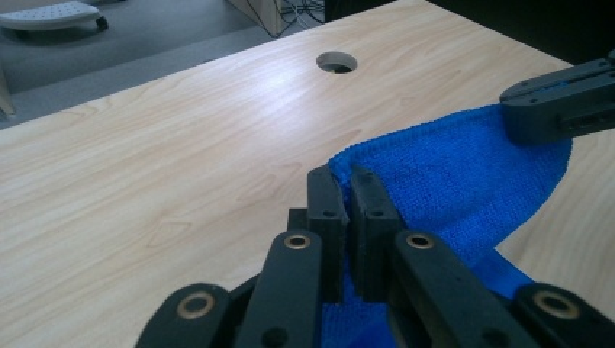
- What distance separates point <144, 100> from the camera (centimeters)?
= 31.3
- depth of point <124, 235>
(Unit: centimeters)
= 21.8
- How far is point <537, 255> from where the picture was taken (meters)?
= 0.222
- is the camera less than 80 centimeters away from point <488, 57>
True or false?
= True.
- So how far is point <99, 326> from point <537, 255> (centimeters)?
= 29.0
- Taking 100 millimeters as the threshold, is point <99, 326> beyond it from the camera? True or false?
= True.
